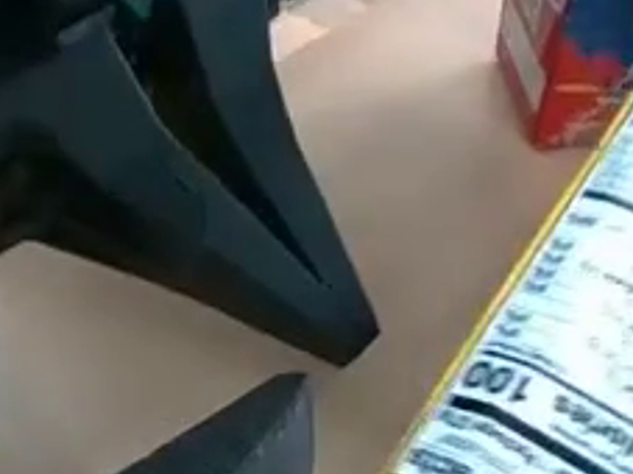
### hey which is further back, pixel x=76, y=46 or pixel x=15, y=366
Pixel x=15, y=366 is more distant.

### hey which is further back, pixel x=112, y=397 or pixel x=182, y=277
Pixel x=112, y=397 is more distant.

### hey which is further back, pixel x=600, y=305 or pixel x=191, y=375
Pixel x=191, y=375 is more distant.

